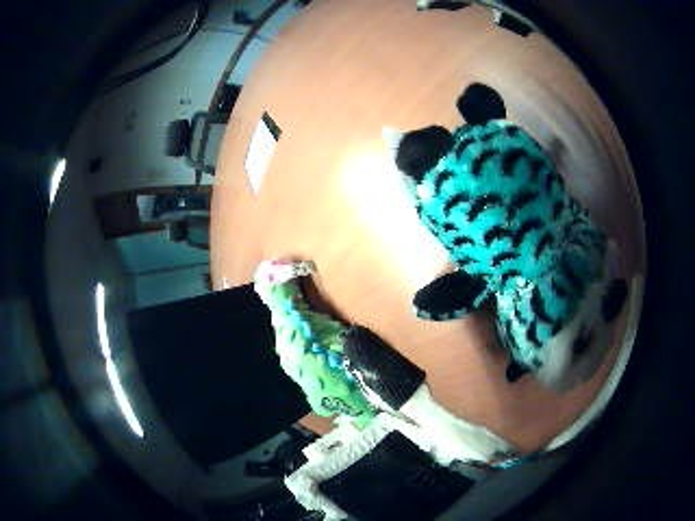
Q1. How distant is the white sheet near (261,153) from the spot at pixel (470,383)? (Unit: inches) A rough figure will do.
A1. 19 in

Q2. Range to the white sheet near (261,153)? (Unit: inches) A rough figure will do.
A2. 11 in

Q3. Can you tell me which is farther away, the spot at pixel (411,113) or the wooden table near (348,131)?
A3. the wooden table near (348,131)

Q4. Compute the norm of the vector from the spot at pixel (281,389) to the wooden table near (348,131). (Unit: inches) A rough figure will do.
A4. 15 in

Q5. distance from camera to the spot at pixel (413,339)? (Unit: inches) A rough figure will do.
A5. 5 in

